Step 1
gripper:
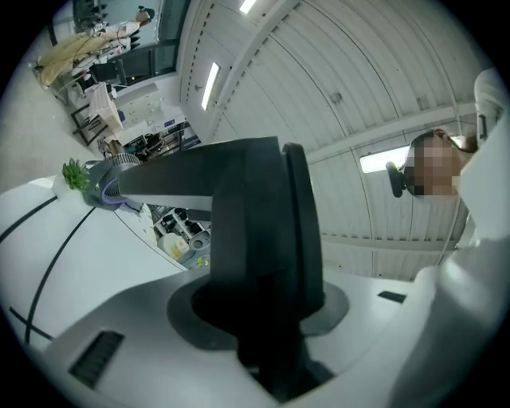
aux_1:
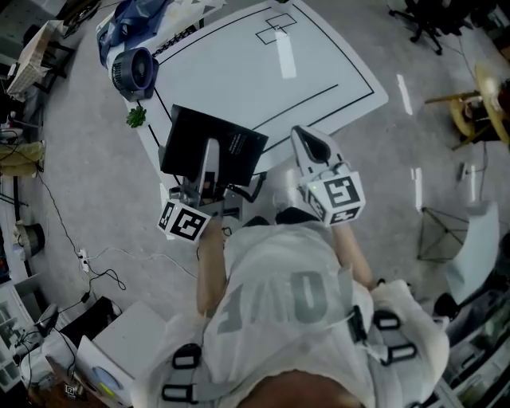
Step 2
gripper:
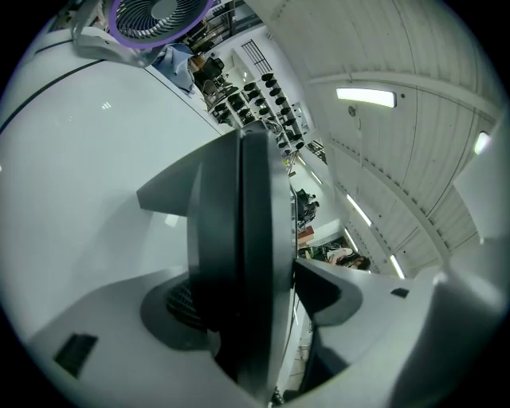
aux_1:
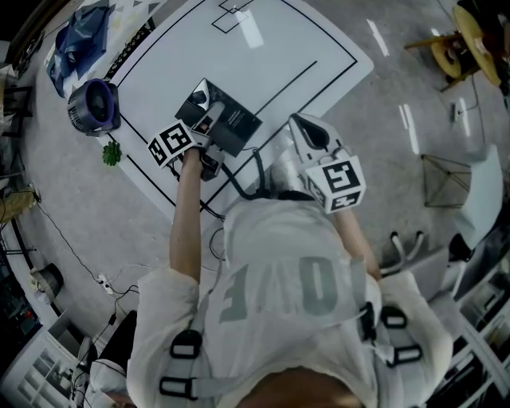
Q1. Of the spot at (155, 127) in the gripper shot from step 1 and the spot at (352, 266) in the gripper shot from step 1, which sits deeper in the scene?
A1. When the spot at (155, 127) in the gripper shot from step 1 and the spot at (352, 266) in the gripper shot from step 1 are compared by camera distance, the farther is the spot at (155, 127) in the gripper shot from step 1.

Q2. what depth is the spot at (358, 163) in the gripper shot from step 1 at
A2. The distance from the camera to the spot at (358, 163) in the gripper shot from step 1 is 1.29m.

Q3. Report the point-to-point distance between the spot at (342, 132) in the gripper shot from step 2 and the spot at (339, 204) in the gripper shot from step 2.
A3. The straight-line distance between the spot at (342, 132) in the gripper shot from step 2 and the spot at (339, 204) in the gripper shot from step 2 is 3.67m.

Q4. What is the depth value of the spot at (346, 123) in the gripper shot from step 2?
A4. Along the camera's viewing axis, the spot at (346, 123) in the gripper shot from step 2 is 2.12m out.

